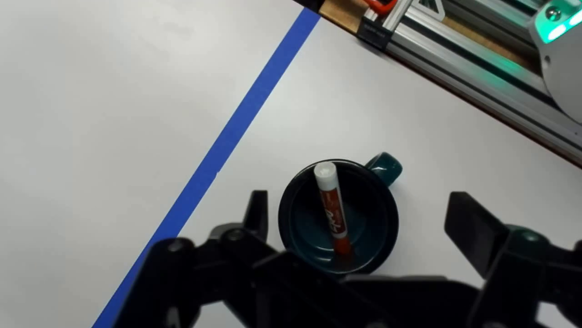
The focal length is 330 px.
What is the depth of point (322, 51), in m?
0.397
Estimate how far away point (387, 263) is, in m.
0.369
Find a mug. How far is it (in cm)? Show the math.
Pixel: (373, 174)
Edge pixels: (278, 208), (398, 216)
Apparent size = √((398 - 278)² + (216 - 208)²) = 120 px
Actual size ≈ 10.1 cm
Distance = focal length · actual size / apparent size = 330 · 10.1 / 120 = 27.8 cm
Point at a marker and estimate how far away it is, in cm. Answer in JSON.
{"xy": [326, 171], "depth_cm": 27.6}
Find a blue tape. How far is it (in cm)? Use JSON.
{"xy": [225, 144], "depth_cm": 38.7}
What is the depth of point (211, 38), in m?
0.400
